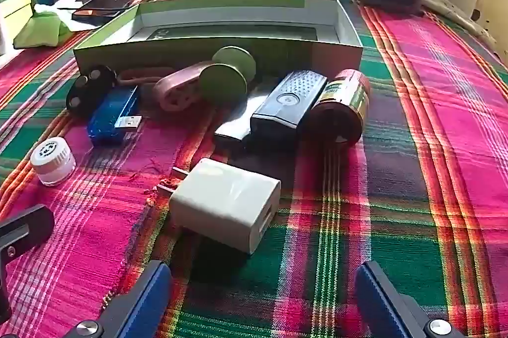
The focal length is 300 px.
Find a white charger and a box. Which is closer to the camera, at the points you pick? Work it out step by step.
White charger: pixel (225, 203), depth ~ 12.2 cm
Box: pixel (151, 29), depth ~ 31.4 cm
Compare the depths: 12.2 < 31.4
Closer to the camera: white charger
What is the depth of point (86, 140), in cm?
18.0
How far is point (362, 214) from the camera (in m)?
0.141
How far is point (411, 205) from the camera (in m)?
0.145
